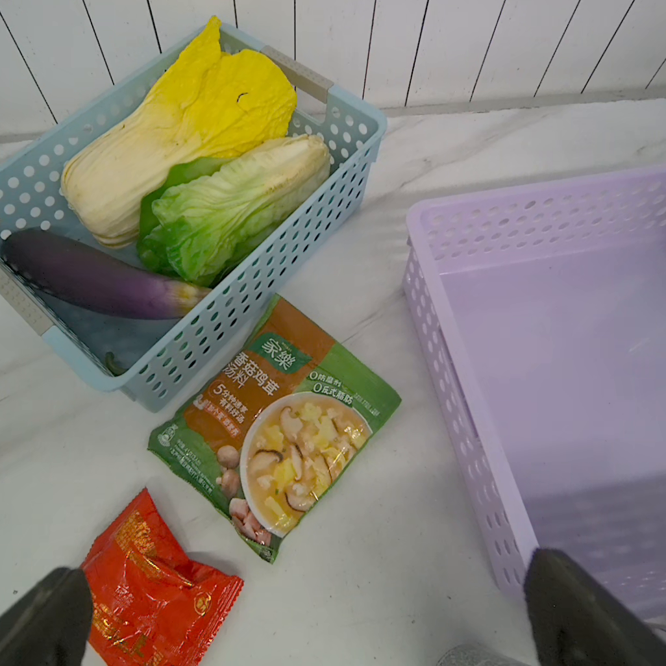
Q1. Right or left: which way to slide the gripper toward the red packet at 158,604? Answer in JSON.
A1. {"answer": "left"}

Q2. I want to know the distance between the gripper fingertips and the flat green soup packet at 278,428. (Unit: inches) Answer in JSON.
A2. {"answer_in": 8.9}

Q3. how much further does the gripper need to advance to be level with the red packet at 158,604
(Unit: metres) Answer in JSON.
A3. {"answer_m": 0.106}

